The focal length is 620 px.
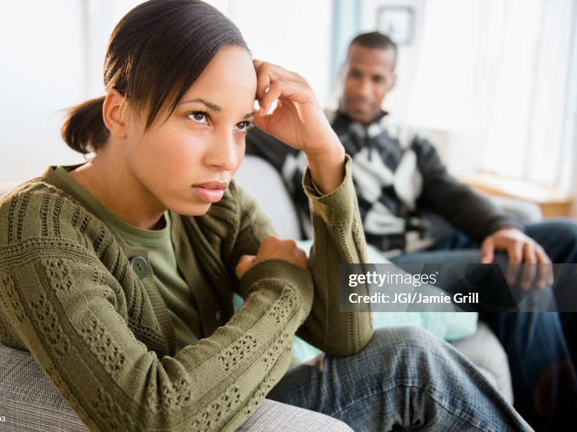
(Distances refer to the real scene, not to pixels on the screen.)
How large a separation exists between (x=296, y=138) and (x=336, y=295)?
308mm

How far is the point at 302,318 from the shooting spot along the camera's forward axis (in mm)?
1077

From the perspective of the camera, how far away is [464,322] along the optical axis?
5.63 ft

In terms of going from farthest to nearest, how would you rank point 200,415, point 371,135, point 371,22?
1. point 371,22
2. point 371,135
3. point 200,415

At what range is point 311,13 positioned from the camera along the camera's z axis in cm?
422

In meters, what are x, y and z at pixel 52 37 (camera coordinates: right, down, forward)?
(-1.28, -0.97, 3.34)

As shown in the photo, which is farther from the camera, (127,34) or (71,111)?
(71,111)

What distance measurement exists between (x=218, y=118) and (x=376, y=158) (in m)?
1.45

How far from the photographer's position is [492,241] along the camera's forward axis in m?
2.03

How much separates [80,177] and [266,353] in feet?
1.49

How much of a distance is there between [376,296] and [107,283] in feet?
2.82

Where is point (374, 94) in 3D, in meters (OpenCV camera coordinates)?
(0.33, -0.47, 2.40)

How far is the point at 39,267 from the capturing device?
845mm

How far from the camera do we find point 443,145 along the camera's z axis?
13.8 ft

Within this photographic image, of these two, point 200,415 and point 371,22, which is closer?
point 200,415

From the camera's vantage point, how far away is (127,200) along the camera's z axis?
1087 mm

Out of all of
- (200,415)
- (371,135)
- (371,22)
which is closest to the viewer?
(200,415)

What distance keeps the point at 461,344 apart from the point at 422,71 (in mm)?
2844

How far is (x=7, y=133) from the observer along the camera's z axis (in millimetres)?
3213

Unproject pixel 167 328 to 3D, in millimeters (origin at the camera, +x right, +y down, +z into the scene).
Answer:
(-217, 203, 1115)

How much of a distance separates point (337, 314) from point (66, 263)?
518 mm

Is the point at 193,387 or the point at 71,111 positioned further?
the point at 71,111

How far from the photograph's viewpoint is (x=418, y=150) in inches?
96.7
